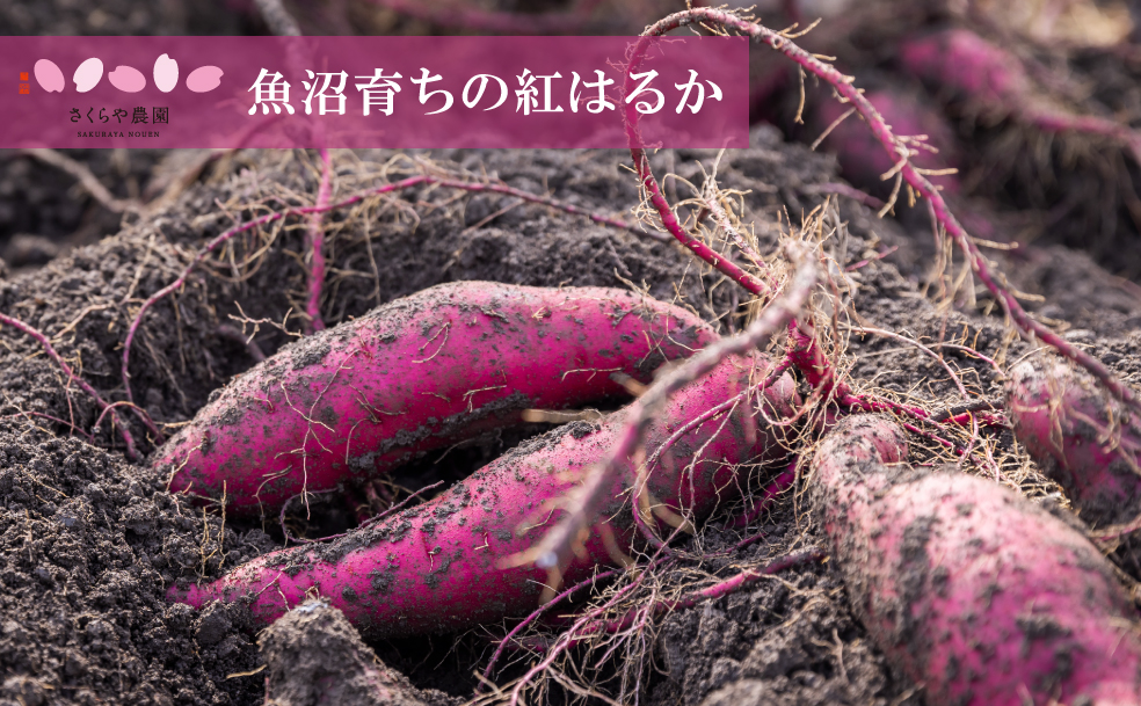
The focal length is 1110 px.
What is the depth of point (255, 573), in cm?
34.8
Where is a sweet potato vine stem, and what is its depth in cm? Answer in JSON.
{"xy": [651, 405], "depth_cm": 25.2}
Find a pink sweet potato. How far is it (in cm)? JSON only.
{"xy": [513, 516], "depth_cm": 34.7}
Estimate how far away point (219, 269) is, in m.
0.440
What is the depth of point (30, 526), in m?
0.330
